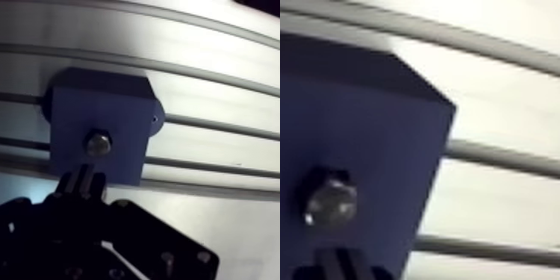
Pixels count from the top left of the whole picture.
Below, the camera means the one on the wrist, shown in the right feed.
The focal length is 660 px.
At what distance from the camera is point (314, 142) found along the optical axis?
20.6 cm

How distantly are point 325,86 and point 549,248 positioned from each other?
19.2cm

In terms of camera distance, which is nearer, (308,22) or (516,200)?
(308,22)

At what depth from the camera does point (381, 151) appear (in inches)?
8.44

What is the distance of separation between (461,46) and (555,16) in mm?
48

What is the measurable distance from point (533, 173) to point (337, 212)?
0.14 metres

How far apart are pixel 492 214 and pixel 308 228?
13.5 cm

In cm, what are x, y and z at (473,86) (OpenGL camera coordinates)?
(2.5, 2.4, -29.8)

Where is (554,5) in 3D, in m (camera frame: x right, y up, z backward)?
(0.064, 0.061, -0.296)

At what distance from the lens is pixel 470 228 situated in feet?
1.07

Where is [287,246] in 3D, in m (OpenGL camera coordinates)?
(-0.044, -0.036, -0.215)

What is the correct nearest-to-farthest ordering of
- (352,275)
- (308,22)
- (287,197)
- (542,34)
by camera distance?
(352,275), (287,197), (308,22), (542,34)

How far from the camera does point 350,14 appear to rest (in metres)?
0.27

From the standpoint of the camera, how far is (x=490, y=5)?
0.937 feet

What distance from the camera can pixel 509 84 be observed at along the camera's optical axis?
30.3cm

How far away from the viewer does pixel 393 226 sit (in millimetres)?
227

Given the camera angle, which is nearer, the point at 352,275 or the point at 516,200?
the point at 352,275

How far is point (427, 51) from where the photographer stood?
28.4cm

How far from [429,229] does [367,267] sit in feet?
0.50

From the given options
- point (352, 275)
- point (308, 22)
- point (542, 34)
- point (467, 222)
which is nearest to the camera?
point (352, 275)

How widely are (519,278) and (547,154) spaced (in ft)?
0.24

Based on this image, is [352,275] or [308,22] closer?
[352,275]

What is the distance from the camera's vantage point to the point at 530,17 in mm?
294
